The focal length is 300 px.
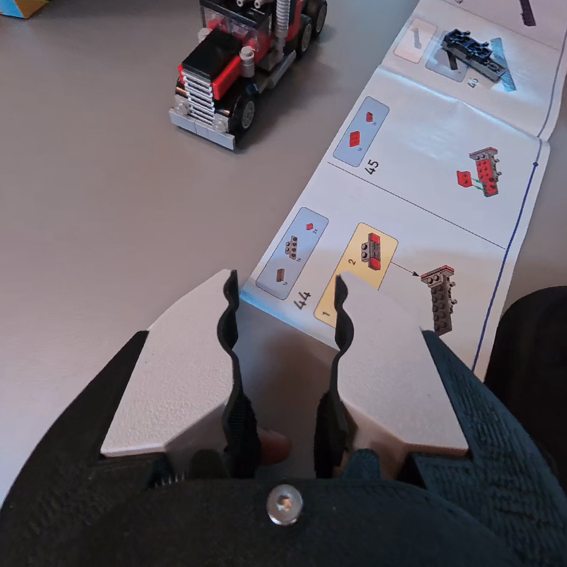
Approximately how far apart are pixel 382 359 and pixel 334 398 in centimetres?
1.8

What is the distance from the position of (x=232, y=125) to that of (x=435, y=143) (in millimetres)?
128

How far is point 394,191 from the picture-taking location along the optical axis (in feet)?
0.59

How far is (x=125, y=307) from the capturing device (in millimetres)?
144

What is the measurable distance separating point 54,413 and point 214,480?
11.4 centimetres

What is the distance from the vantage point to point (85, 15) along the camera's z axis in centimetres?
21.2

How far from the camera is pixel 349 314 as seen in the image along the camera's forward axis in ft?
0.32

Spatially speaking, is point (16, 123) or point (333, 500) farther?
point (16, 123)

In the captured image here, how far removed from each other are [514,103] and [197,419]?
28.5 centimetres

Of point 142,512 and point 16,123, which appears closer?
point 142,512

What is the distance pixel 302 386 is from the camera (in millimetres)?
137

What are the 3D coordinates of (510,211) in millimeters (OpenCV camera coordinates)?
(138, -43, 183)

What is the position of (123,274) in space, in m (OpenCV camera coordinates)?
(-0.078, -0.004, 0.150)

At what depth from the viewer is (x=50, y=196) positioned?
161mm

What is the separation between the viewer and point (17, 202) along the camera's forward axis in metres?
0.16

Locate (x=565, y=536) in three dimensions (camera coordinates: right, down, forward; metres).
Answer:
(0.046, 0.041, 0.046)

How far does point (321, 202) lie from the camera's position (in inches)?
6.88

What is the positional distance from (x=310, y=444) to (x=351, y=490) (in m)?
0.09

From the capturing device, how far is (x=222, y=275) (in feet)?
0.40

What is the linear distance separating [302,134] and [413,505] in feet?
0.64
